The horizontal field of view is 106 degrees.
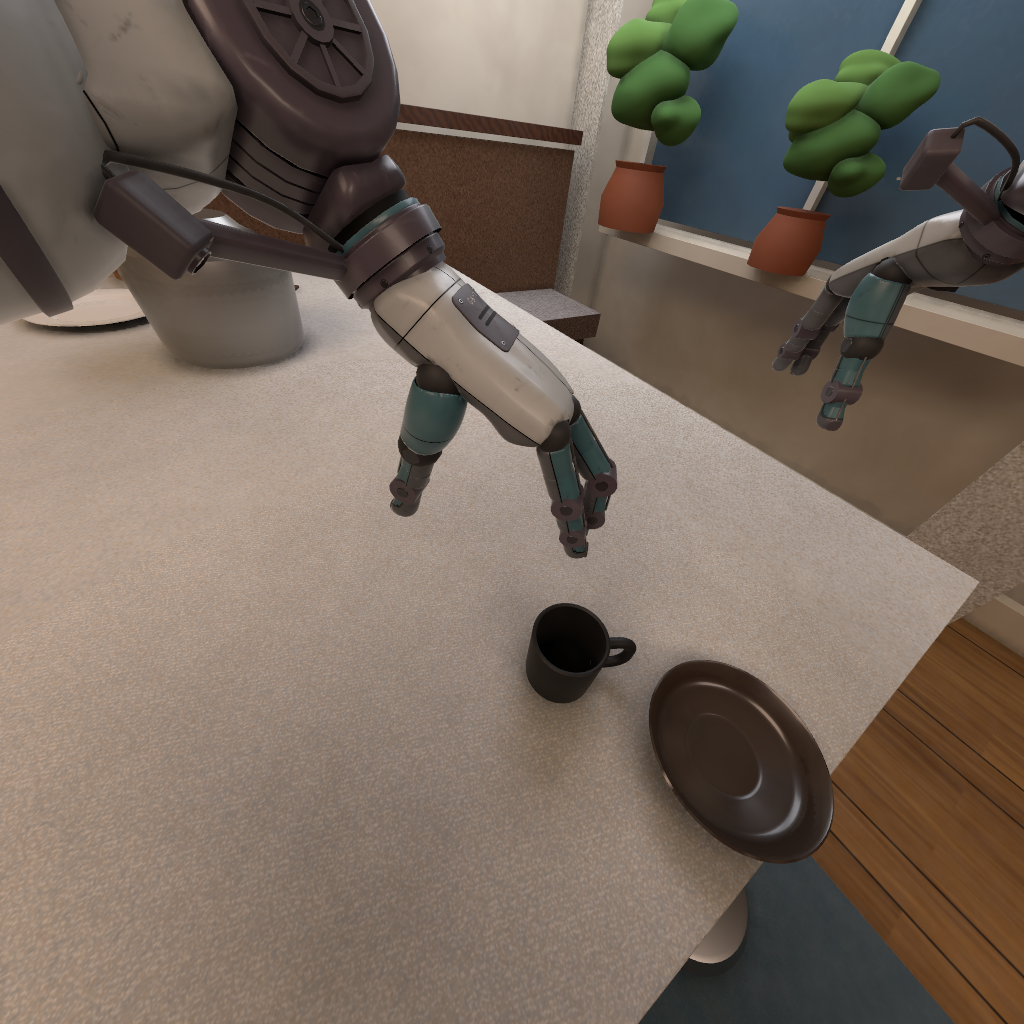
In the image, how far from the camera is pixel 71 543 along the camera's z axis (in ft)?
1.568

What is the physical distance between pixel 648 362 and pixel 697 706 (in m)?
2.524

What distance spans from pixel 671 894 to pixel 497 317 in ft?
1.449

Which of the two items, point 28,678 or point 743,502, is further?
point 743,502

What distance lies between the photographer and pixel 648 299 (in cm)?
236.7

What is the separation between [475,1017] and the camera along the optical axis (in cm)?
25.0

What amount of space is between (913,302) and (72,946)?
2028 millimetres

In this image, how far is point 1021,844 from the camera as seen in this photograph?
1.007 m

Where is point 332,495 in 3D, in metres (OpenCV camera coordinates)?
(-0.272, -0.025, 0.580)

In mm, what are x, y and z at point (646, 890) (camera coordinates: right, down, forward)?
(106, 298, 301)

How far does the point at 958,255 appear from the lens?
29.0cm

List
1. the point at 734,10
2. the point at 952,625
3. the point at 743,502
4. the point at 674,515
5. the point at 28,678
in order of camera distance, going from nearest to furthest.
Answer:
the point at 28,678 < the point at 674,515 < the point at 743,502 < the point at 734,10 < the point at 952,625

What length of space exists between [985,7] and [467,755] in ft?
6.879

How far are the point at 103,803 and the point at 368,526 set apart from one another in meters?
0.342

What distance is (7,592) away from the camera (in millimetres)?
426

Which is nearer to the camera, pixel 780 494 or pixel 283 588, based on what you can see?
pixel 283 588

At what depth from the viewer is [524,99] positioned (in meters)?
1.801

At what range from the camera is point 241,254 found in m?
0.156

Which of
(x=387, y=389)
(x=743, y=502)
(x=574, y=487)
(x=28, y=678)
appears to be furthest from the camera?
(x=387, y=389)

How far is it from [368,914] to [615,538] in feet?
1.526

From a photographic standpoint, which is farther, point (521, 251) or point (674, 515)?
point (521, 251)

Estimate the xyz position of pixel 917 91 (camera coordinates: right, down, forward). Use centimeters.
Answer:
(105.2, -109.1, 99.3)

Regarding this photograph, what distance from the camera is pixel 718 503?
65.1 centimetres
